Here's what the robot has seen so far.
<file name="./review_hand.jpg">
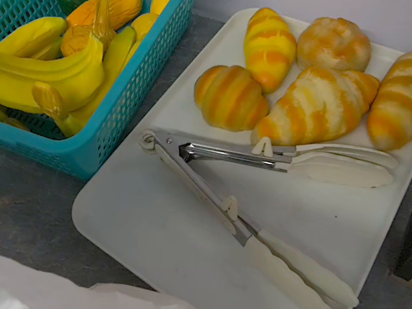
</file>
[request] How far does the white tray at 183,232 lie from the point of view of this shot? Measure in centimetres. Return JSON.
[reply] {"value_cm": 38.6}
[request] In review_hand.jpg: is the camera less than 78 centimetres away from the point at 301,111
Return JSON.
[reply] {"value": true}
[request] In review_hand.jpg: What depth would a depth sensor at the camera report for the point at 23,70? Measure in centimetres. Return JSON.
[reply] {"value_cm": 42.9}
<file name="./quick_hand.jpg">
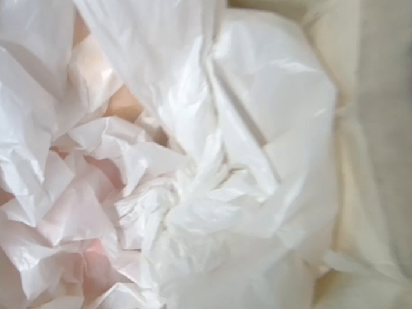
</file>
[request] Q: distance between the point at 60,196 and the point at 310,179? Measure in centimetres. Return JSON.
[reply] {"value_cm": 9.8}
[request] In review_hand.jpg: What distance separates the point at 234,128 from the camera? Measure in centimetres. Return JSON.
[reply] {"value_cm": 45.1}
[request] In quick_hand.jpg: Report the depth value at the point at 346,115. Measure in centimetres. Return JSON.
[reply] {"value_cm": 15.3}
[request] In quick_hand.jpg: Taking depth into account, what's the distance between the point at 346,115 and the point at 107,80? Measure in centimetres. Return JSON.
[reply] {"value_cm": 9.3}
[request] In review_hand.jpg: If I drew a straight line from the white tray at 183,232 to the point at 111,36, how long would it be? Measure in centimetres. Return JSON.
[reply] {"value_cm": 25.6}
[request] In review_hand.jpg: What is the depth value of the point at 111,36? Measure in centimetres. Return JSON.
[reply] {"value_cm": 49.0}
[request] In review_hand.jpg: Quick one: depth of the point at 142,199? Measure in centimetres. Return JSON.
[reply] {"value_cm": 40.6}
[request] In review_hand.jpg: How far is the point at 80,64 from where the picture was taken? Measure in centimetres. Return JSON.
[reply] {"value_cm": 44.6}
